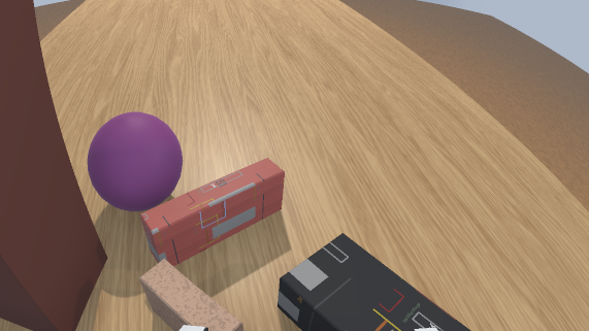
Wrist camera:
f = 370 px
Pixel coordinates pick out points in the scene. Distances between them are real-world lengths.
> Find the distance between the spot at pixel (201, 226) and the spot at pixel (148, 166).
about 2 inches
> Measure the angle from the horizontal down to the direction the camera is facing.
about 37°
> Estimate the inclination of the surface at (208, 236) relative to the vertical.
about 0°
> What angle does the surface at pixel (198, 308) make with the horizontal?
about 0°
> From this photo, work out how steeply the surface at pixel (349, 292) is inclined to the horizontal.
about 0°
